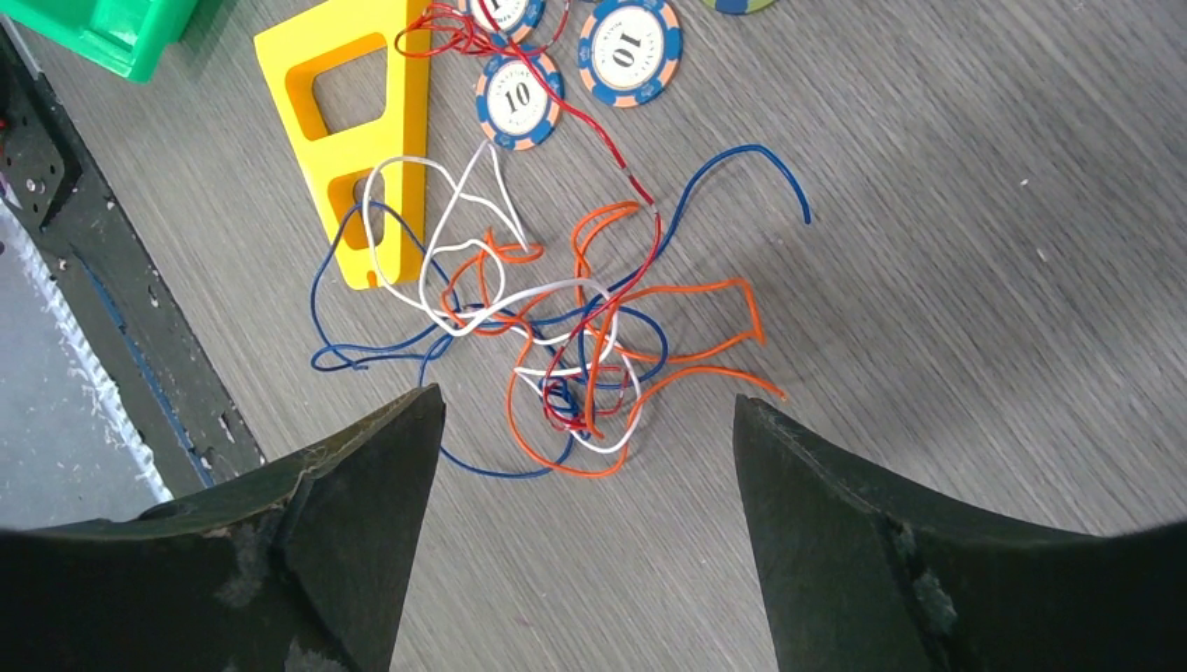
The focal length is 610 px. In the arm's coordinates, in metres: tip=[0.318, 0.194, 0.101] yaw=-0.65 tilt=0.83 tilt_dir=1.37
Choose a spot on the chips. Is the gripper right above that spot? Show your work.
Chips: pixel (518, 98)
Going straight down, the gripper lands at: (690, 348)
Gap right in the image ≈ -0.072 m
Gap up in the image ≈ 0.096 m
Image right, in the arm's axes = (cos(yaw), sin(yaw)) = (cos(-0.65), sin(-0.65)) = (0.796, -0.605)
Image up, in the arm's axes = (-sin(yaw), cos(yaw)) = (0.605, 0.796)
Move = gap right × image right + gap up × image up = -0.072 × (0.796, -0.605) + 0.096 × (0.605, 0.796) = (0.001, 0.120) m
New position = tip + move = (0.318, 0.194) + (0.001, 0.120) = (0.319, 0.314) m
Length of the move = √(0.001² + 0.120²) = 0.120 m
Lined up (within 0.02 m)? 0.120 ≥ 0.02, so no
